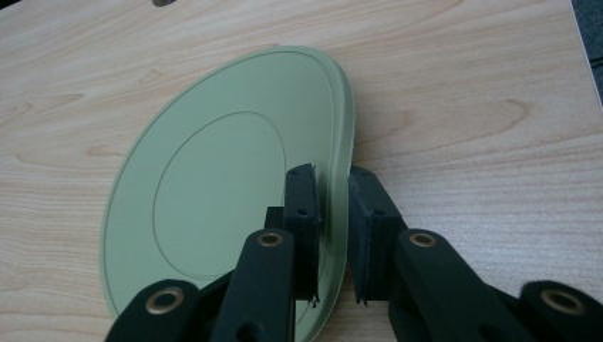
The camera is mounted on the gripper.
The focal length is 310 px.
pixel [357, 17] z distance from camera (m)	0.166
depth order the pale green round plate @ [214, 177] vs pixel [549, 288] - farther	pale green round plate @ [214, 177]
straight-line distance the pale green round plate @ [214, 177] to pixel [575, 54] (m)	0.158
range to pixel [22, 195] (m)	0.227
